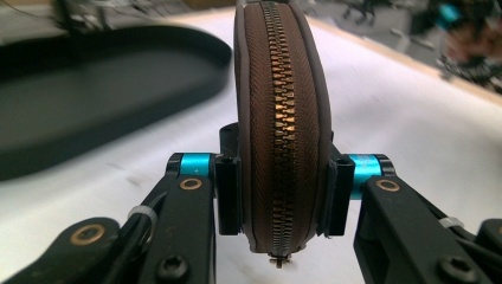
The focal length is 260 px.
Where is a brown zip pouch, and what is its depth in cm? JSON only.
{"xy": [283, 101], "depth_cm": 7.8}
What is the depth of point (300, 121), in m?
0.078
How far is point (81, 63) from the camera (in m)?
0.290
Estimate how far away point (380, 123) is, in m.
0.310
